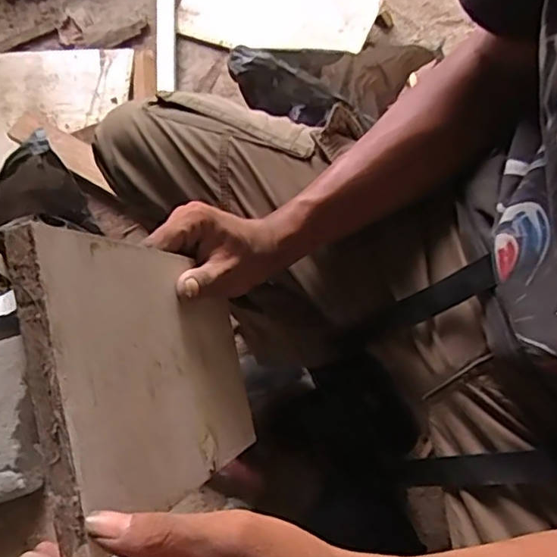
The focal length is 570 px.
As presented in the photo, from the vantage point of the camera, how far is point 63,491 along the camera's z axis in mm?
232

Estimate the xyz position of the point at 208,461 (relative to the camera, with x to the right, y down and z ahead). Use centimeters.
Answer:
(-4.6, 11.9, 36.6)

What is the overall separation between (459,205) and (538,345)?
0.147 metres

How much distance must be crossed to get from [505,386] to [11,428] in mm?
585

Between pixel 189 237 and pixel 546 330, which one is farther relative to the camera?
pixel 189 237

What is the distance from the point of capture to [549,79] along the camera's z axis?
343 mm

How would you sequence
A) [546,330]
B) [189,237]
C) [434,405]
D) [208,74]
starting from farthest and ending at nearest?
[208,74] → [434,405] → [189,237] → [546,330]

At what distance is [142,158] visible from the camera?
1.878 ft

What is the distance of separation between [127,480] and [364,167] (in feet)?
1.005

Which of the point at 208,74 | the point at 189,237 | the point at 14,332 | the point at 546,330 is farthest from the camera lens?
the point at 208,74

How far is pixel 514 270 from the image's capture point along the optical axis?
1.307ft

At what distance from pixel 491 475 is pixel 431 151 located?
25.0 centimetres

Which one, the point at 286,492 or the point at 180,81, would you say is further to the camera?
the point at 180,81

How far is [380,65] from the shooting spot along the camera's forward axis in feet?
2.740

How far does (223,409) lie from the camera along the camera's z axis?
419 mm

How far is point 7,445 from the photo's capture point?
2.296ft

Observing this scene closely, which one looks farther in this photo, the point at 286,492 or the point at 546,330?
the point at 286,492

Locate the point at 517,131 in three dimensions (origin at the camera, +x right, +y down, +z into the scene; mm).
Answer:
(174, -107, 441)

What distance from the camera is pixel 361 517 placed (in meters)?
0.639

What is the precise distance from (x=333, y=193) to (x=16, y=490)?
0.555m

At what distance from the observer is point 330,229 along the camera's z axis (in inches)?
18.83

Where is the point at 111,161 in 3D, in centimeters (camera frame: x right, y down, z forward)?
(-17.2, -12.0, 58.4)

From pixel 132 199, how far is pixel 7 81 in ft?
1.776
